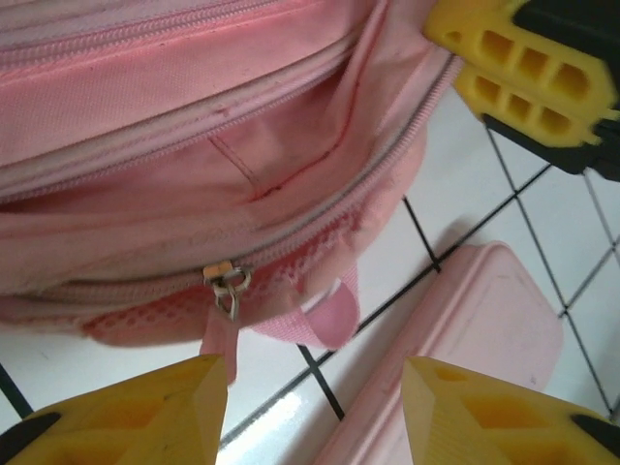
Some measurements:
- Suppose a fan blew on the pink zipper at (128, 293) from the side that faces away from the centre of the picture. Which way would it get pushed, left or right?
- right
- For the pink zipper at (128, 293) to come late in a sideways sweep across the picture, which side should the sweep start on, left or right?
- right
